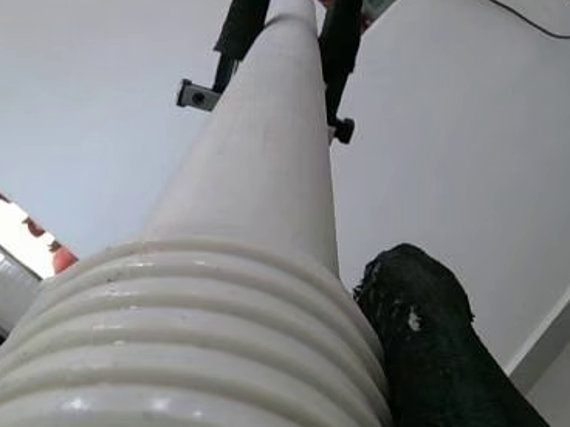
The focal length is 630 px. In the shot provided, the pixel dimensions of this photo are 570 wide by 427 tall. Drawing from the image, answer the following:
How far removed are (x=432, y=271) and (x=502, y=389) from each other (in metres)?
0.021

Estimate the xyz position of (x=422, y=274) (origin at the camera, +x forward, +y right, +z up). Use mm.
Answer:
(80, 18, -8)

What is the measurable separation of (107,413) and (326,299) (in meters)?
0.026

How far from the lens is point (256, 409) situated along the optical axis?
0.063 metres

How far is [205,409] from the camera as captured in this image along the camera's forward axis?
61mm

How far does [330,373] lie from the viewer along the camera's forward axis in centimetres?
6.5

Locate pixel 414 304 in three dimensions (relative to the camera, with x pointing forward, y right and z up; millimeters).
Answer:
(73, 16, -11)

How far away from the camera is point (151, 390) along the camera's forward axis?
0.063 metres

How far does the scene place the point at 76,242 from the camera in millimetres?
1152

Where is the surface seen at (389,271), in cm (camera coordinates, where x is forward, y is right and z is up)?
(8.2, 1.4, -0.8)

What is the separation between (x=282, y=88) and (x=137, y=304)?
0.115 metres

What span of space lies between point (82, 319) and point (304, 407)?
1.07 inches

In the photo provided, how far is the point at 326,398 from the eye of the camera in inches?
2.54

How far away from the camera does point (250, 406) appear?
63mm

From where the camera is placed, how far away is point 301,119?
0.151 m

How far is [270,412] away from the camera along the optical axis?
63mm
